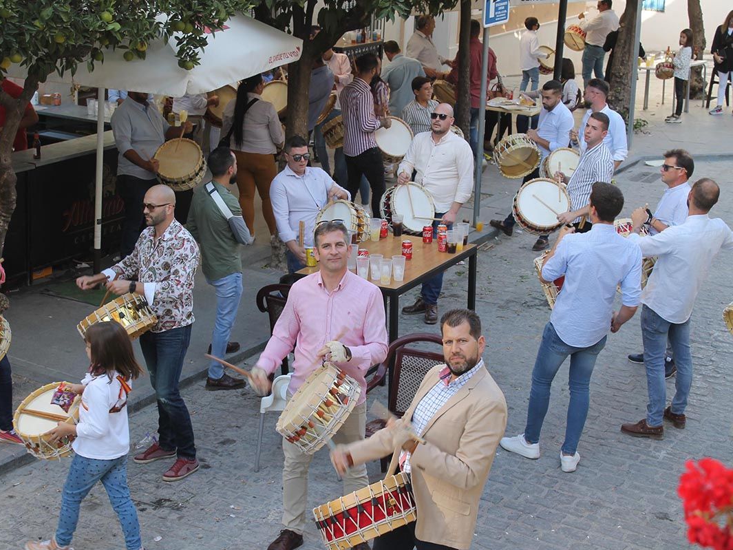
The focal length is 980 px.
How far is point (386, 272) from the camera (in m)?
7.887
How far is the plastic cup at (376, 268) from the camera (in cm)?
790.2
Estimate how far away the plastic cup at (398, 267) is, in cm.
789.5
